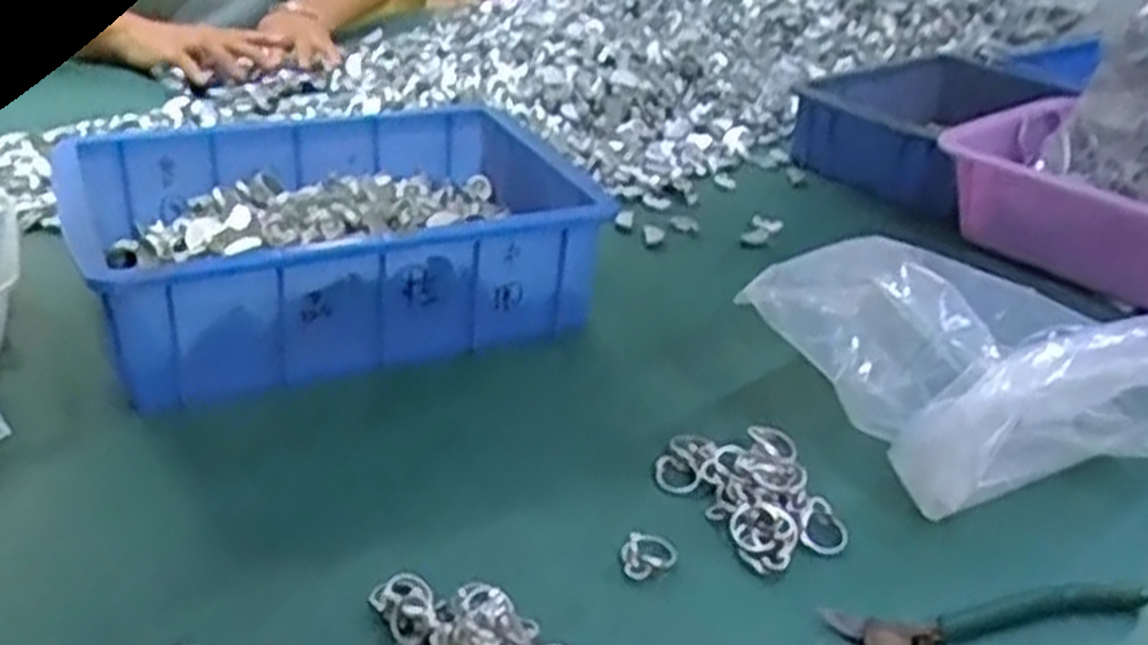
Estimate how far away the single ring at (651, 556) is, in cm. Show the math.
Edge pixels: (618, 556), (677, 556)
Physical size ≈ 2.7 cm
Apparent size = 677 − 618 = 59 px
Focal length ≈ 1040 px
Distance from the camera = focal length × physical size ÷ apparent size = 1040 × 2.7 ÷ 59 = 47.6 cm
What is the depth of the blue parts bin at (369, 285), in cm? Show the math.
Edge pixels: (84, 278), (616, 204)
Physical size ≈ 33.9 cm
Apparent size = √((616 − 84)² + (278 − 204)²) = 537 px
Distance from the camera = focal length × physical size ÷ apparent size = 1040 × 33.9 ÷ 537 = 65.7 cm
